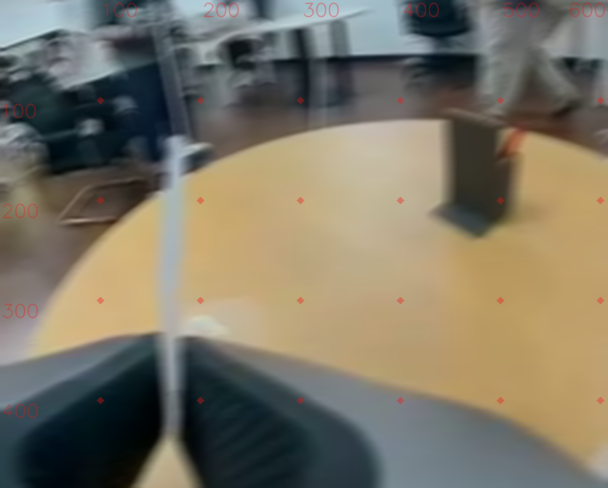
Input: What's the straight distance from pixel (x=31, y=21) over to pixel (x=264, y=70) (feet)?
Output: 12.3 feet
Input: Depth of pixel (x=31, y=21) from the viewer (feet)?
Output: 11.0 feet
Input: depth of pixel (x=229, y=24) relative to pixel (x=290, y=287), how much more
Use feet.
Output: 8.8 feet
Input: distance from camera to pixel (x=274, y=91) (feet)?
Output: 11.7 feet
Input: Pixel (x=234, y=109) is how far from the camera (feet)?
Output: 10.9 feet
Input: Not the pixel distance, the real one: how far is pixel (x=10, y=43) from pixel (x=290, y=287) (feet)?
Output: 18.9 feet
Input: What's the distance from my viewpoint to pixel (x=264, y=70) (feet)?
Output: 12.3 feet
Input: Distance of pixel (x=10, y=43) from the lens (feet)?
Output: 10.7 feet
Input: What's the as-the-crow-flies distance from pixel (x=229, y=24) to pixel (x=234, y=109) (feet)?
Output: 3.2 feet
